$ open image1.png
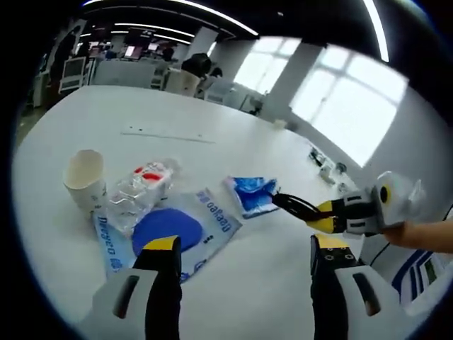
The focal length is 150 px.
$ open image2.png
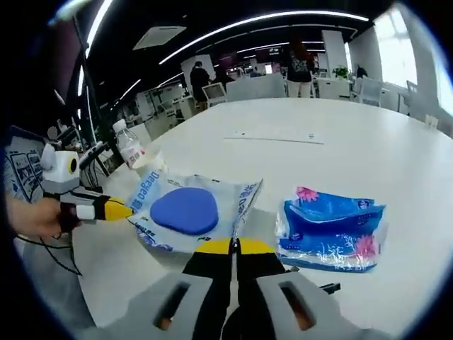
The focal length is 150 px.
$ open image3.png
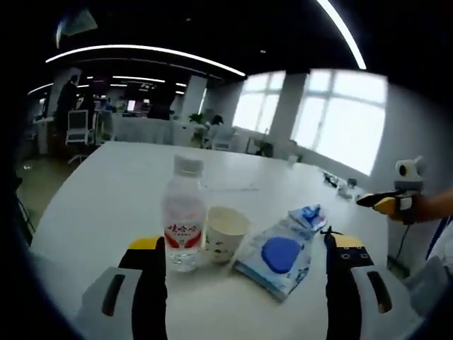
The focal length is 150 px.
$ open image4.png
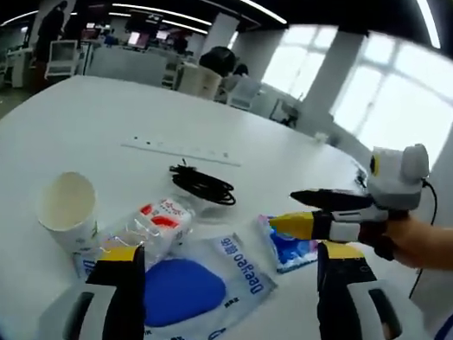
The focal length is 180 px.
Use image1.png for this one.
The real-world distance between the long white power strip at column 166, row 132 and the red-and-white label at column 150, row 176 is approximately 10.6 in.
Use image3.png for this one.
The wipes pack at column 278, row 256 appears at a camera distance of 10.2 in.
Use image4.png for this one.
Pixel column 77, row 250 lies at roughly 4.7 in from the camera.
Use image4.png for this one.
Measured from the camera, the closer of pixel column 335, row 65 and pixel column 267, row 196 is pixel column 267, row 196.
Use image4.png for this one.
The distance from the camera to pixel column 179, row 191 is 12.1 in.
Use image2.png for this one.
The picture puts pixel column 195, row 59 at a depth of 162.9 in.
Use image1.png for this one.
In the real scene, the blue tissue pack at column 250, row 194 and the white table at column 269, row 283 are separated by 7.3 in, point to point.
